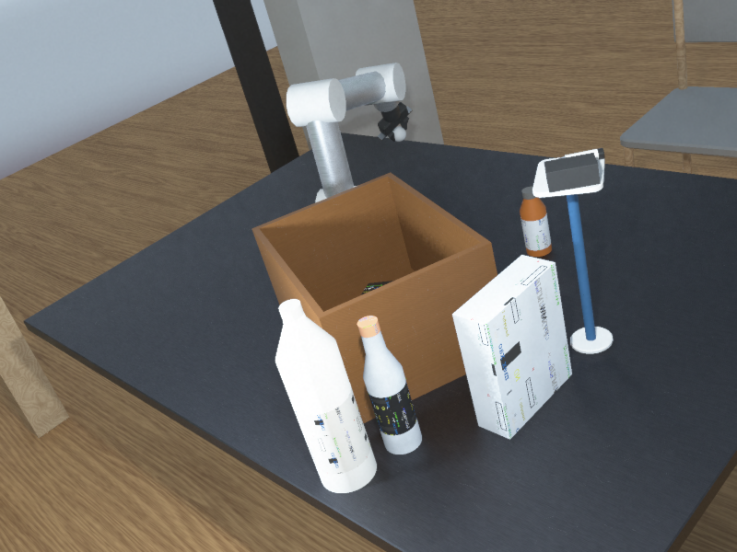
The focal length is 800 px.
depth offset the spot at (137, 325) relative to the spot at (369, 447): 0.59 m.
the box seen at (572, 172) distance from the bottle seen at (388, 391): 0.41 m.
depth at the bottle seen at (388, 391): 1.16 m.
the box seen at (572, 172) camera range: 1.13 m.
